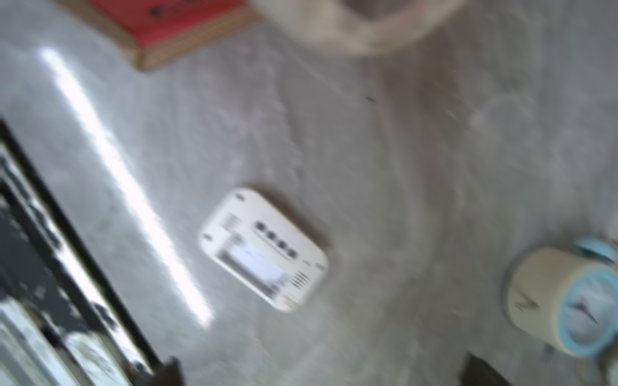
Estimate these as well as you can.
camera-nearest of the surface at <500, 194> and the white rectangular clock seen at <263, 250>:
the white rectangular clock seen at <263, 250>
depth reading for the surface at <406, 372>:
277 mm
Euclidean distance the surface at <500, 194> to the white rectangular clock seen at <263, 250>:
233 mm
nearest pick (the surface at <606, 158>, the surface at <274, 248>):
the surface at <274, 248>
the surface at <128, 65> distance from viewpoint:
210 mm
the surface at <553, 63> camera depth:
277 mm
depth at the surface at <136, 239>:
220 mm
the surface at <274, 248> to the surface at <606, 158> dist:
354 mm
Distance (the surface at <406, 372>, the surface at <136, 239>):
270 mm
